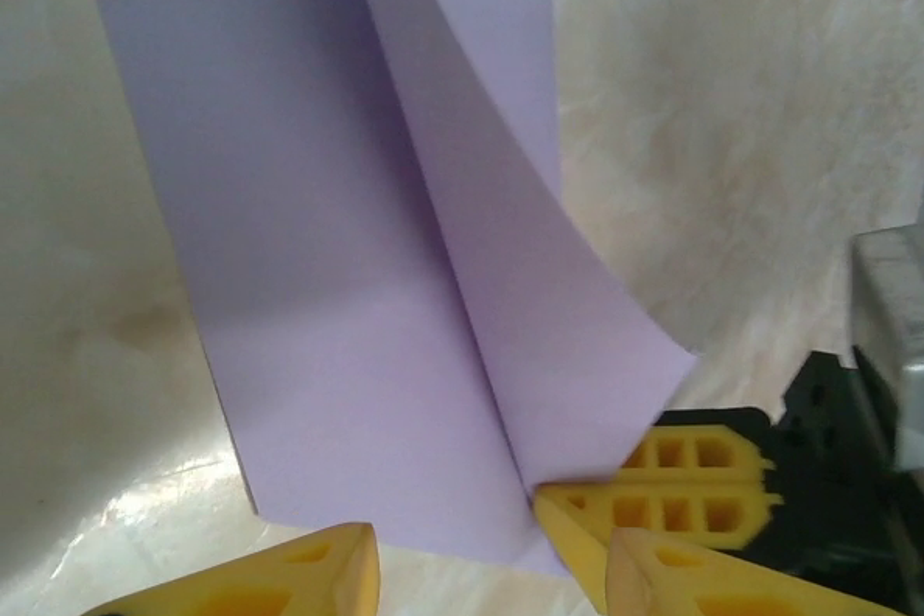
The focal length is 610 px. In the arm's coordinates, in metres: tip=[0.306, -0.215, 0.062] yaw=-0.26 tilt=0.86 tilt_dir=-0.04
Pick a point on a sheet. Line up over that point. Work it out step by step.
Sheet: pixel (358, 266)
Spot straight below the gripper: (314, 455)
Gap right in the picture ≈ 0.013 m
Gap up in the picture ≈ 0.038 m
Picture right, in the arm's axes = (cos(yaw), sin(yaw)) = (cos(-0.26), sin(-0.26)) = (0.966, -0.257)
Picture up, in the arm's axes = (-sin(yaw), cos(yaw)) = (0.257, 0.966)
Move = gap right × picture right + gap up × picture up = 0.013 × (0.966, -0.257) + 0.038 × (0.257, 0.966) = (0.022, 0.033) m
Target = tip + move = (0.306, -0.215) + (0.022, 0.033) = (0.328, -0.182) m
Distance to move = √(0.022² + 0.033²) = 0.040 m
Lined up before the move (within 0.02 m)? 0.040 ≥ 0.02, so no
